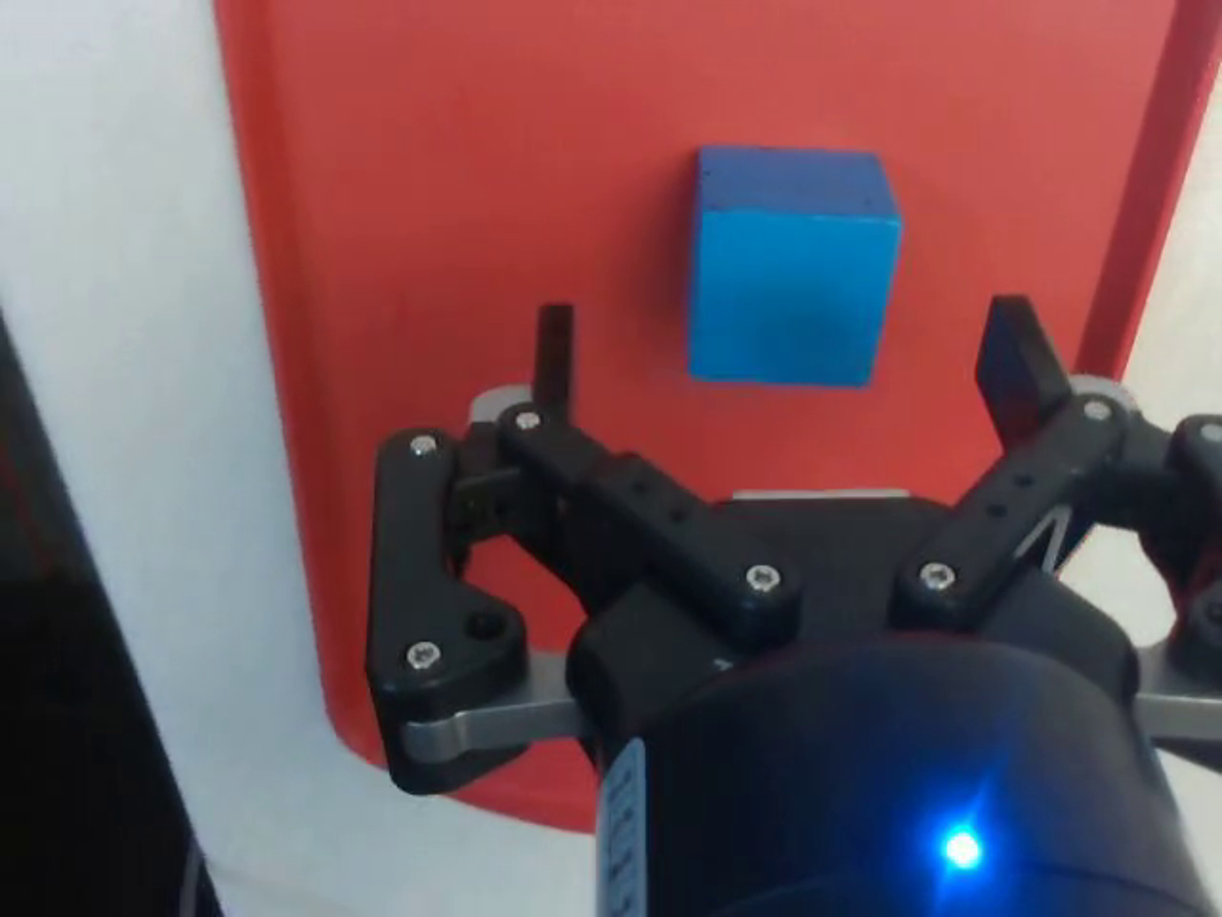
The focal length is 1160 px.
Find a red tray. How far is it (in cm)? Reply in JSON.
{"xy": [461, 163], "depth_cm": 33.4}
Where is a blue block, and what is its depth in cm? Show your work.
Position in the image: (795, 253)
Edge pixels: (693, 260), (893, 272)
Size in pixels = sqrt((893 - 693)^2 + (272 - 260)^2) = 200 px
Actual size ≈ 4.5 cm
Depth = focal length * actual size / size in pixels = 1160 * 4.5 / 200 = 26.1 cm
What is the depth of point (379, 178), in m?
0.34
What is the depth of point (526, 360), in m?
0.37
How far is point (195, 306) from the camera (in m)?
0.37
